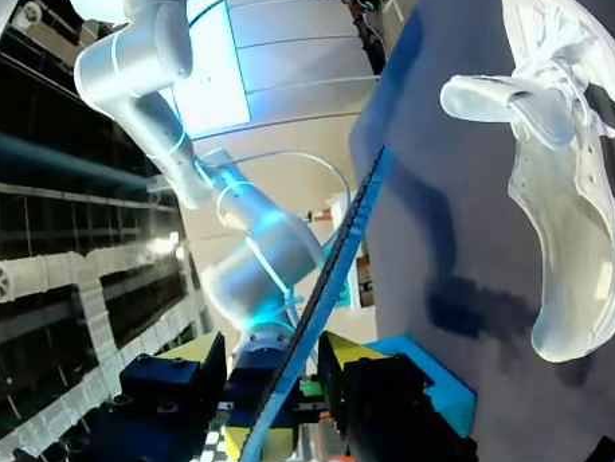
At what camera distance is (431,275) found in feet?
1.752

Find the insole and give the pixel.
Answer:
(336, 259)

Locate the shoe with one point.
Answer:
(584,165)

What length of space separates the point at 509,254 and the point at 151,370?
378 millimetres

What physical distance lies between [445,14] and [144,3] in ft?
1.478

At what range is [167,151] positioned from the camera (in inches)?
17.05

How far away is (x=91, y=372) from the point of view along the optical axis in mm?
3252

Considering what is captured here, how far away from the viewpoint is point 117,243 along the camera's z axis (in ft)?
15.703

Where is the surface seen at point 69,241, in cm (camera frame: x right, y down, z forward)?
(-398.8, 19.6, 354.8)

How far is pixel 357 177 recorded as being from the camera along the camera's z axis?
3.212 feet

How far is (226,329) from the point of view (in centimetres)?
248.7

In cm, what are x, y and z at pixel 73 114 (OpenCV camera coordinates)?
(-424.1, -216.8, 356.7)

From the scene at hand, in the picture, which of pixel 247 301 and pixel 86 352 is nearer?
pixel 247 301

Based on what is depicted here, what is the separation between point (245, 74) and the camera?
6.816 ft

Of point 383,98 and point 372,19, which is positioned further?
point 372,19

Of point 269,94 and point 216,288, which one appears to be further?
point 269,94

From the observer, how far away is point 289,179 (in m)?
2.181

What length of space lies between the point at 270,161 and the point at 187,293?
5.609 m

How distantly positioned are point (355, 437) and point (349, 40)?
107.61 inches
